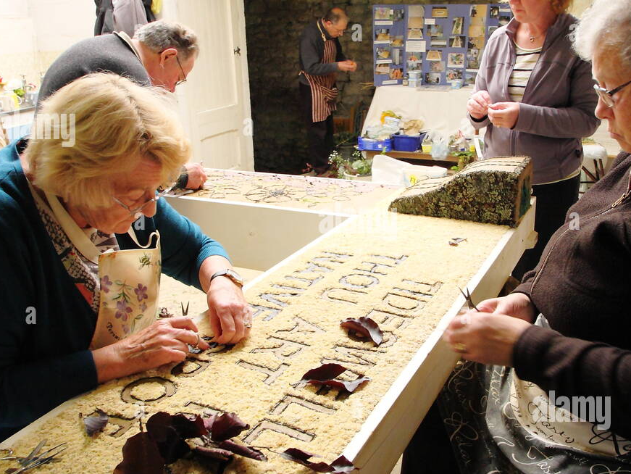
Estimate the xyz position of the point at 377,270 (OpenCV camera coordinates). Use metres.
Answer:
(0.23, 0.13, 2.23)

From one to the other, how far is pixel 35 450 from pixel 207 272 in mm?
890

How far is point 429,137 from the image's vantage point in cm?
717

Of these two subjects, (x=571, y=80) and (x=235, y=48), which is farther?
(x=235, y=48)

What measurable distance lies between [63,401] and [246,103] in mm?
6747

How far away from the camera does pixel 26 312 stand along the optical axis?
1.61 metres

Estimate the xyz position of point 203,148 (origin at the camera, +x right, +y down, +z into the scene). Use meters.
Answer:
(-1.32, -1.05, 7.29)

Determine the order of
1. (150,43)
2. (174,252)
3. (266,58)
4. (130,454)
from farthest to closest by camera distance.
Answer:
(266,58) > (150,43) > (174,252) > (130,454)

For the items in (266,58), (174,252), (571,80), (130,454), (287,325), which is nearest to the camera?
(130,454)

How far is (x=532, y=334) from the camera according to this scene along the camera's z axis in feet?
4.43

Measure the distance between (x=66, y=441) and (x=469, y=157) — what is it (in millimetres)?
3896

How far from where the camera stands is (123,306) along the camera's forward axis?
1.85 metres

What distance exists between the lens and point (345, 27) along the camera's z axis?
26.6ft

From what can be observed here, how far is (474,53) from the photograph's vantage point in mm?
7428

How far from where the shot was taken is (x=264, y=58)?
359 inches

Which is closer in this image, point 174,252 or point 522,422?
point 522,422

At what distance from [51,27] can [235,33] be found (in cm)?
207

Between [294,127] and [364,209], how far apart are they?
21.2ft

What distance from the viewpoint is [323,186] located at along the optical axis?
355cm

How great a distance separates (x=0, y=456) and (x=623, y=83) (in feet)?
5.32

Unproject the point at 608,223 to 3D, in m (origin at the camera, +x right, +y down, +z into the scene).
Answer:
(0.68, -0.03, 1.36)

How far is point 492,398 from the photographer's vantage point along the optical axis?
1748 mm

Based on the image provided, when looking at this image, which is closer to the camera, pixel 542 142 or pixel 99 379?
pixel 99 379
